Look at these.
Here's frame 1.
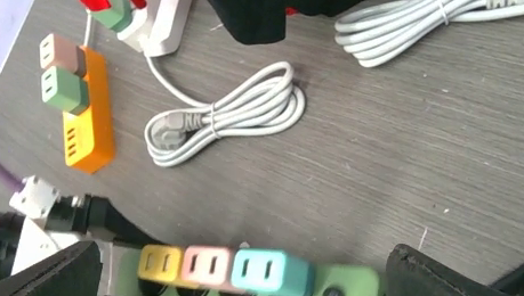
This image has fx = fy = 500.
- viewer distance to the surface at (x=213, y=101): 50.3 centimeters
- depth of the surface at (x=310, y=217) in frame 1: 39.8 centimeters
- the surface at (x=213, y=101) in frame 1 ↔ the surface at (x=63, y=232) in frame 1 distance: 24.6 centimeters
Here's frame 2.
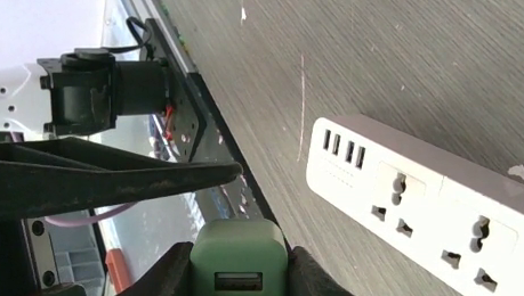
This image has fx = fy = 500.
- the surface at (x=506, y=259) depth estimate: 20.2 centimeters
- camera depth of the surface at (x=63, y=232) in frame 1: 28.8 centimeters
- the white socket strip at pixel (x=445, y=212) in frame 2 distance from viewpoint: 22.7 centimeters
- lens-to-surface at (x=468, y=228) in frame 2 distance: 21.7 centimeters
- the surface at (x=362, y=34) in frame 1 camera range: 38.8 centimeters
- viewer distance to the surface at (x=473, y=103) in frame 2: 24.7 centimeters
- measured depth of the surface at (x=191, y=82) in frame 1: 52.9 centimeters
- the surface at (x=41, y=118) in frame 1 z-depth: 67.9 centimeters
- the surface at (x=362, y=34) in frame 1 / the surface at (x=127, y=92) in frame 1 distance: 30.8 centimeters
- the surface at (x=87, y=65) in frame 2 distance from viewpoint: 51.6 centimeters
